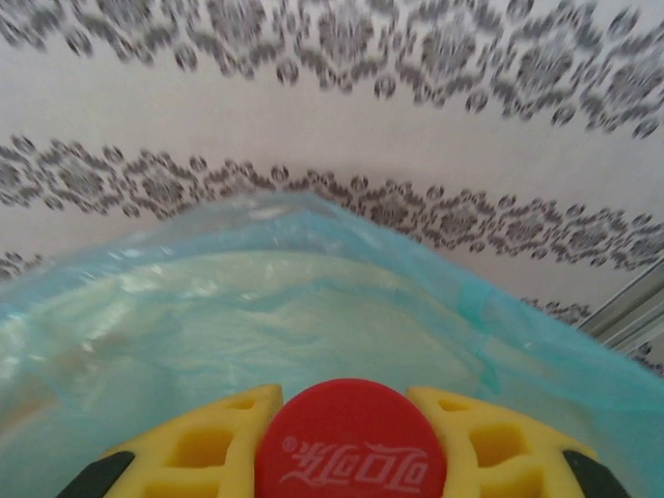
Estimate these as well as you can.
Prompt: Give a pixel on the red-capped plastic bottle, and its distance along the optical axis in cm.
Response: 351,441, 6.5 cm

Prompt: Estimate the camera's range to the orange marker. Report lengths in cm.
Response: Not in this picture

